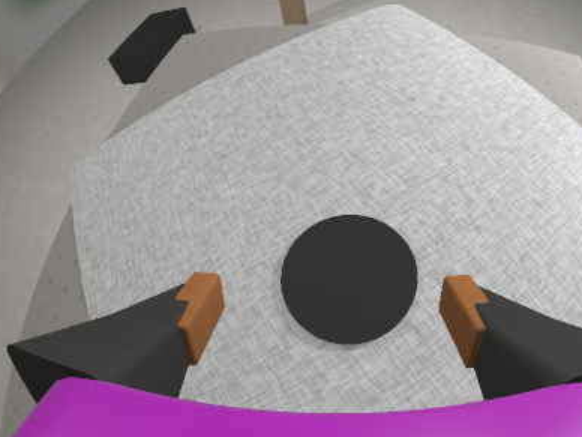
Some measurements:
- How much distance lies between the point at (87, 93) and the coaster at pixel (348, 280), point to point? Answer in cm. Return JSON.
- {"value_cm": 267.0}
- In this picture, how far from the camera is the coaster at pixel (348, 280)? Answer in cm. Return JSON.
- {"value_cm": 20.4}
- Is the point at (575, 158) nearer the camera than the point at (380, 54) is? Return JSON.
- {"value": true}
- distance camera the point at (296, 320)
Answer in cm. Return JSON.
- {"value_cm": 19.8}
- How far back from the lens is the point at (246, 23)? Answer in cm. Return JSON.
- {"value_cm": 209.4}
